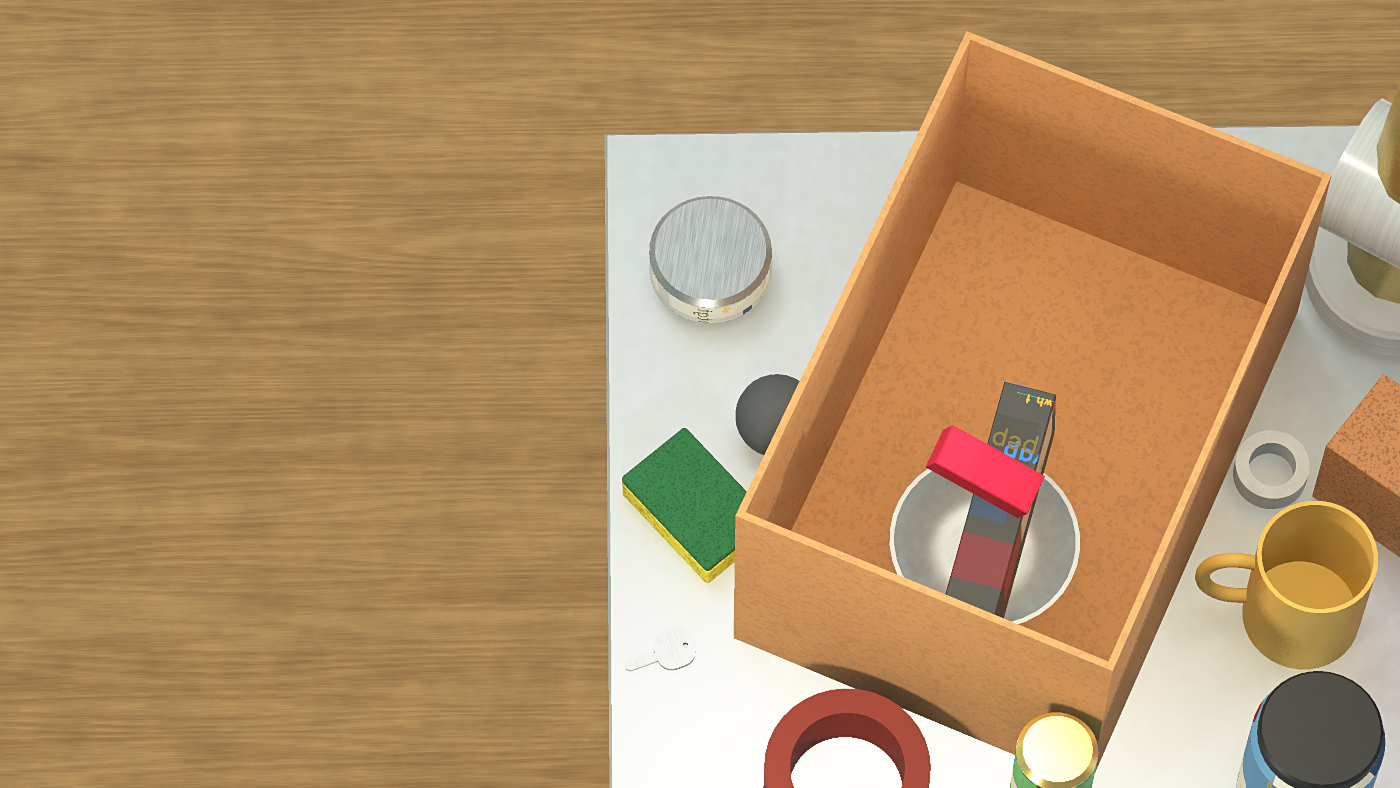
Question: The key at (668, 652) — depth, in feet? Spell it out.
Answer: Twelve feet

Question: What is the Euclidean distance between the can at (710, 259) and the key at (668, 652), in feet? Spell it out.
Answer: One foot

Question: Let me know the depth of the jar at (1314, 736). I need it in feet. Spell it out.
Answer: Eleven feet

Question: distance from camera to the can at (710, 259), in feet? Spell it out.
Answer: Twelve feet

Question: Compute the depth of the point at (727, 483) in camera coordinates. I need it in feet. Spell it out.
Answer: Twelve feet

